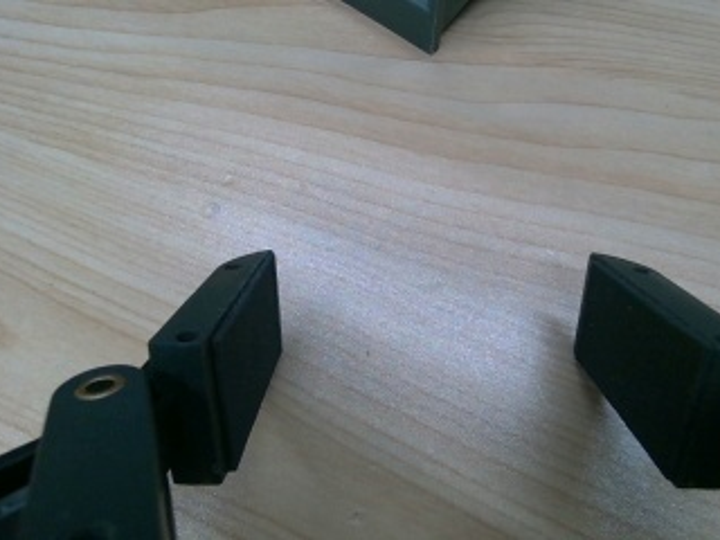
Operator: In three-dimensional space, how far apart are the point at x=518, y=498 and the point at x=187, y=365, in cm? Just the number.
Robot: 6.5
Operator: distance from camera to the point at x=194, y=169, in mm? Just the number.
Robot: 132
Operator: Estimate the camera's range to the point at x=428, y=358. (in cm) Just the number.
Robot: 10.3
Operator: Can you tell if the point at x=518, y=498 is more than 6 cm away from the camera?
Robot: yes
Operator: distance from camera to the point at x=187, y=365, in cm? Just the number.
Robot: 6.3
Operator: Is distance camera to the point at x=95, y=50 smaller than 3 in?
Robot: no
